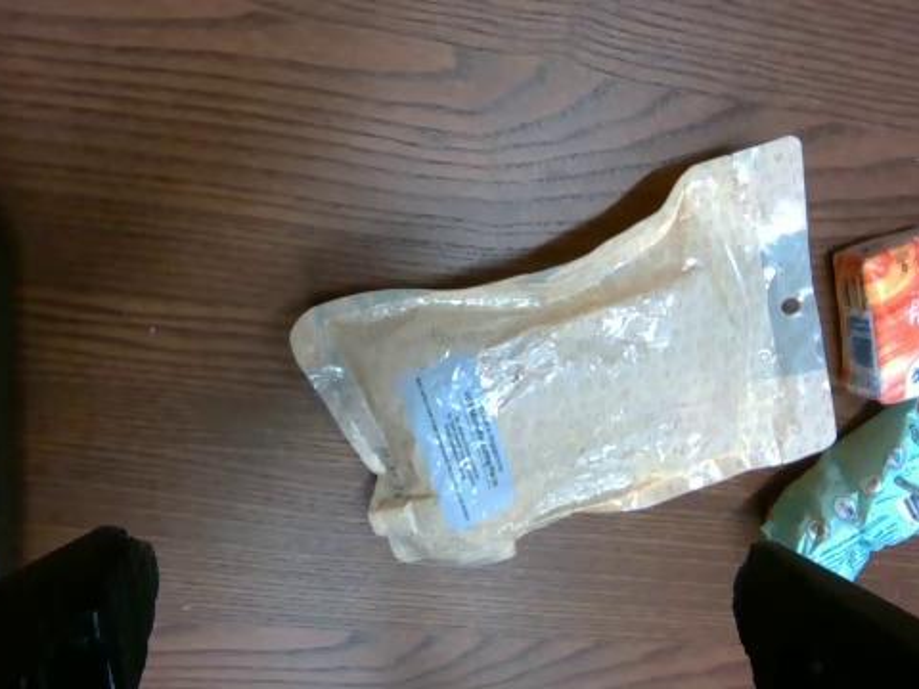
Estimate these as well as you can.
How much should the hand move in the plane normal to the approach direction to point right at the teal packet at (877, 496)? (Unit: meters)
The sideways and vertical offset from the gripper's axis to the teal packet at (877, 496) is 0.213m to the right and 0.124m down.
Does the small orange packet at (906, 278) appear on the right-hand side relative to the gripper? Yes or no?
yes
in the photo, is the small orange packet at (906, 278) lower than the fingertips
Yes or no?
No.
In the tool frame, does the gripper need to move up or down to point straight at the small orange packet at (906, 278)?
In the tool frame, the vertical direction toward the small orange packet at (906, 278) is down.
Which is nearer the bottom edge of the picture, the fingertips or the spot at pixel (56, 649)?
The spot at pixel (56, 649) is nearer the bottom of the picture than the fingertips.
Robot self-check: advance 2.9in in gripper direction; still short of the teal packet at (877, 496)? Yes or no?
yes
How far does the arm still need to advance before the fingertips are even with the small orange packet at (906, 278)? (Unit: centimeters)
In the gripper's forward direction, the gap from the tips to the small orange packet at (906, 278) measures 19.5cm.
